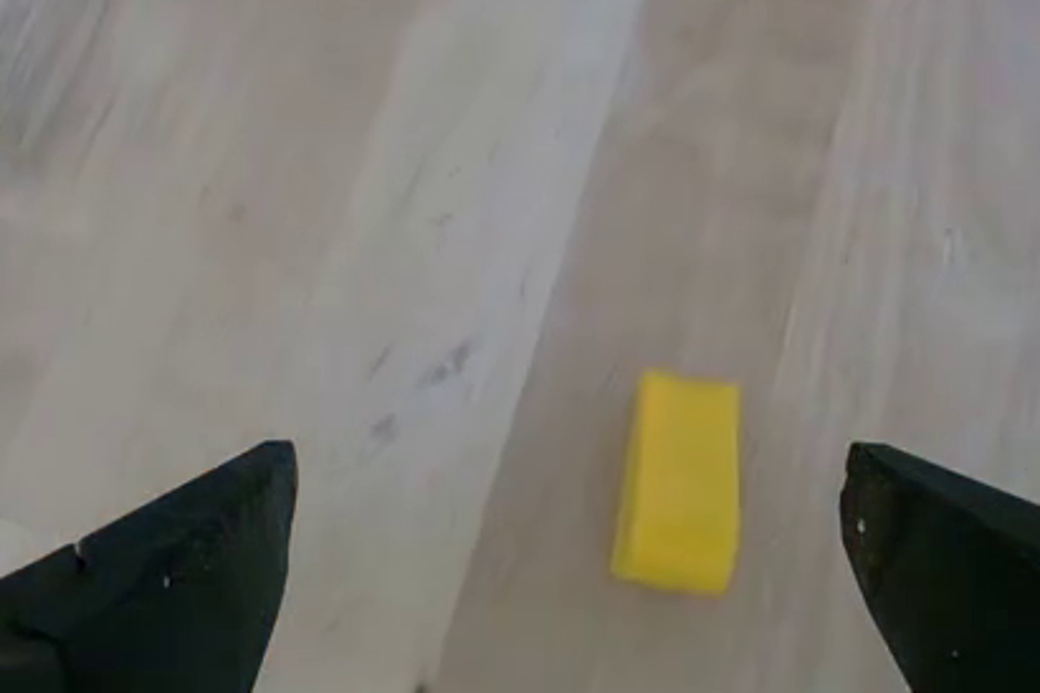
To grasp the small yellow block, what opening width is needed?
2 centimeters

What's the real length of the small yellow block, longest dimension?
around 4 centimeters

